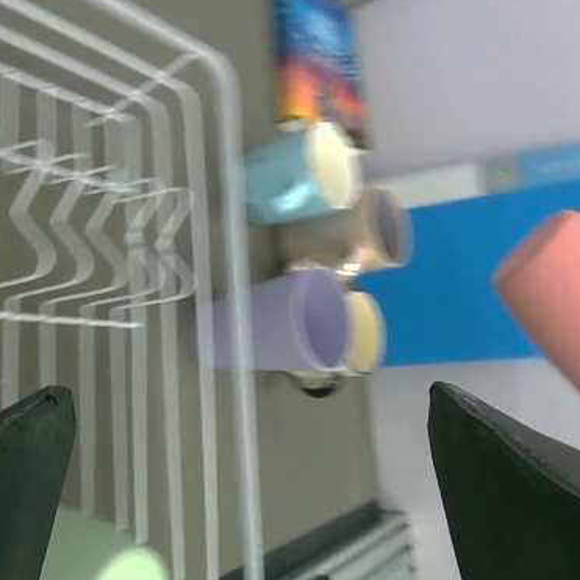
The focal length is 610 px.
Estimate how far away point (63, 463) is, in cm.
14.4
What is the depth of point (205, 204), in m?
0.591
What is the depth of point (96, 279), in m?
0.474
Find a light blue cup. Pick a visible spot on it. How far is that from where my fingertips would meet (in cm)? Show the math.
Where the fingertips would meet: at (248, 398), depth ≈ 14.9 cm
Light blue cup: at (304, 177), depth ≈ 54.6 cm
Forward = object depth - fingertip depth = 54.6 - 14.9 = 39.7 cm
Right of the fingertips ≈ 5.3 cm
Down from the fingertips ≈ -14.6 cm
Straight-line distance = sqrt(forward^2 + right^2 + down^2) = sqrt(39.7^2 + 5.3^2 + (-14.6)^2) = 42.6 cm
